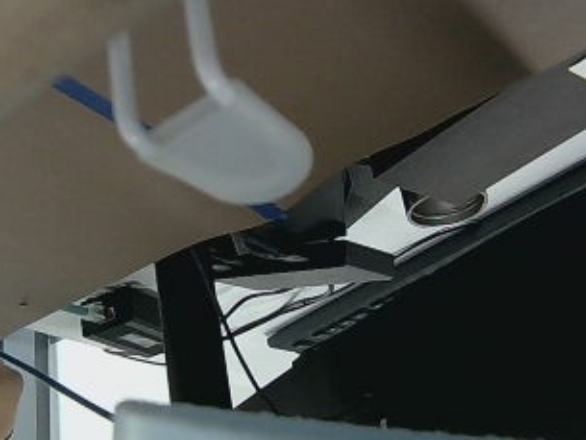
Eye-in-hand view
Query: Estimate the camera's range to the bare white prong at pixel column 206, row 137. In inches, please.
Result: ~5.0 inches
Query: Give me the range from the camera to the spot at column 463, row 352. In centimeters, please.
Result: ~49.0 centimeters
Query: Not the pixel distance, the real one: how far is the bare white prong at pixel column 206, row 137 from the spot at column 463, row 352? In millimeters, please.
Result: ~387 millimeters
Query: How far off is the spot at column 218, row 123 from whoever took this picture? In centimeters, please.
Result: ~12.6 centimeters
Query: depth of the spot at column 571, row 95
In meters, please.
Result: ~0.494 meters
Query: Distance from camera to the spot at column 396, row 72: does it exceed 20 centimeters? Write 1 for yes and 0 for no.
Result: 1
